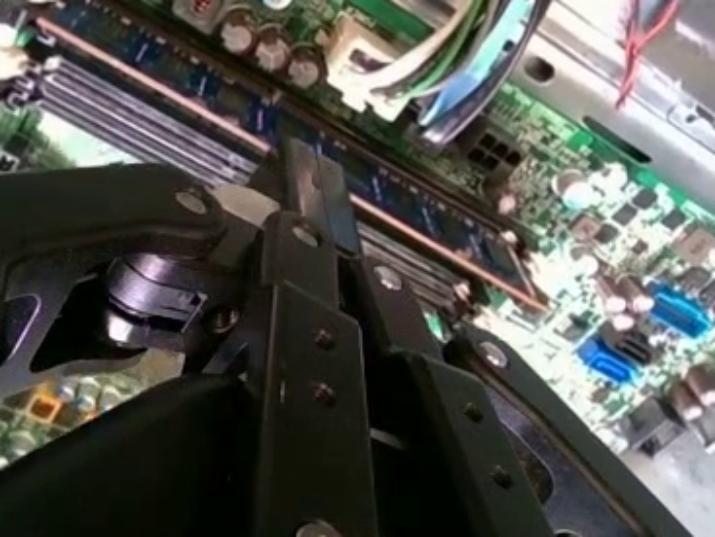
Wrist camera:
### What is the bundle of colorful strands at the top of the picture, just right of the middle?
A bundle of wires

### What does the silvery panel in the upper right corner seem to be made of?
It seems to be made of metal.

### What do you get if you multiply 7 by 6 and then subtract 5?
You get 37, because 7 times 6 is 42 and 42 minus 5 is 37.

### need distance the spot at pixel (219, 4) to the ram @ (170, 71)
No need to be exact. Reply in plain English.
Straight-line distance, the spot at pixel (219, 4) to the ram @ (170, 71): 24 mm.

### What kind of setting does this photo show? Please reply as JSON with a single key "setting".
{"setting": "inside of a computer"}

